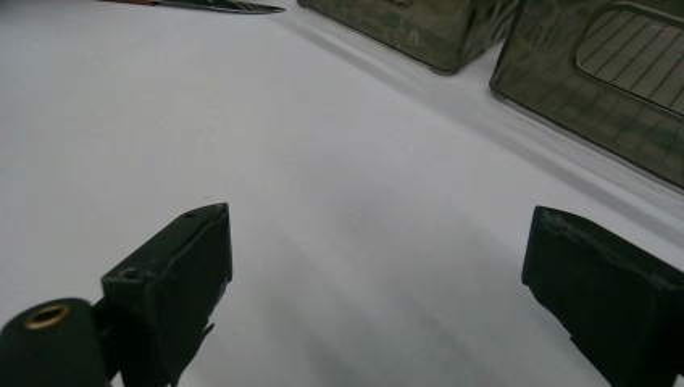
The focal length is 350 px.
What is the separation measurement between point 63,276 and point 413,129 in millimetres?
170

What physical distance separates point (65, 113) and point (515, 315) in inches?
9.95

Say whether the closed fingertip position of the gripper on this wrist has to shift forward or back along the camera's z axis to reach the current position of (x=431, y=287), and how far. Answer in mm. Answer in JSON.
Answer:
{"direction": "forward", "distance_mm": 20}

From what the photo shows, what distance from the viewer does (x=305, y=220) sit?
0.503ft

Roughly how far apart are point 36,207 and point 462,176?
19.9cm

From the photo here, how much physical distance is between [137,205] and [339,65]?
0.466 ft

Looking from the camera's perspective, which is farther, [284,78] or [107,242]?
[284,78]

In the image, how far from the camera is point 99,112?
202 mm

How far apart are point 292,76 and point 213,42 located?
0.241 ft

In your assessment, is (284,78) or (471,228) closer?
(471,228)

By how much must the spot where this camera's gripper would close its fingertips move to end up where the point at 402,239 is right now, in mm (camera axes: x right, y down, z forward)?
(16, 13, 34)

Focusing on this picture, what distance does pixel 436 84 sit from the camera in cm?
20.9

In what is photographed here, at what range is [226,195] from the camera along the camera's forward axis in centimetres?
16.2

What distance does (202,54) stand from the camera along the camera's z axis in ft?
0.778

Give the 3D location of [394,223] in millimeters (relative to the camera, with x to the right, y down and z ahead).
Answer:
(23, 13, 151)

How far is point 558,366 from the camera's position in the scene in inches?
4.52

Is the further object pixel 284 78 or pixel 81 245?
pixel 284 78

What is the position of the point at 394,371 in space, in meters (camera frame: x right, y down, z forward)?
(0.017, 0.059, 0.115)

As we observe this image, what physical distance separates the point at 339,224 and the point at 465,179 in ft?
0.209

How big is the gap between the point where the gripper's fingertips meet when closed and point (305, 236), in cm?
4.5

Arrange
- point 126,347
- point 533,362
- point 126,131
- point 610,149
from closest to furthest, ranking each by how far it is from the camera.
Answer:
point 126,347 → point 533,362 → point 610,149 → point 126,131

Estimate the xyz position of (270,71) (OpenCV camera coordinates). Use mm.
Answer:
(-45, -77, 222)

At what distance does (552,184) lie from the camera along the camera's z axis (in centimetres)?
16.1

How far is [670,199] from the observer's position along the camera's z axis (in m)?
0.155

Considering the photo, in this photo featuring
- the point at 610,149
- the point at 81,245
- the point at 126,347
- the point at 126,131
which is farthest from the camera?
the point at 126,131

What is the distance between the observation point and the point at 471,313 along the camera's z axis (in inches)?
4.97

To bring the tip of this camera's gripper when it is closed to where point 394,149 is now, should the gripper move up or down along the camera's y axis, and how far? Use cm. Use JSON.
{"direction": "up", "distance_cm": 2.9}
